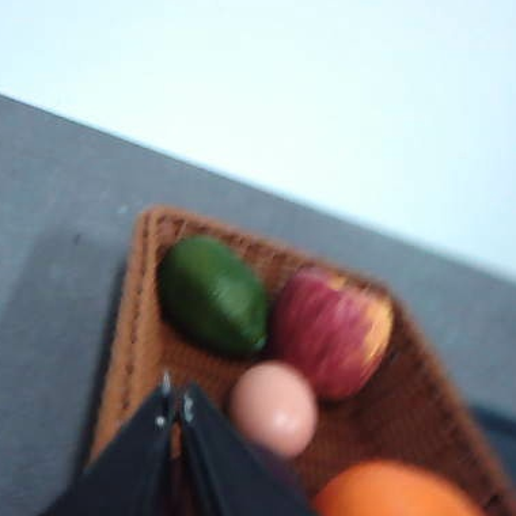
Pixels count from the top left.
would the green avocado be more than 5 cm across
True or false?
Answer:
true
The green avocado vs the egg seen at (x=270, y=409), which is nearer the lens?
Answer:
the egg
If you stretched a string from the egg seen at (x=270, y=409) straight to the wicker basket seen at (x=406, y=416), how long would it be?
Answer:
10.2 cm
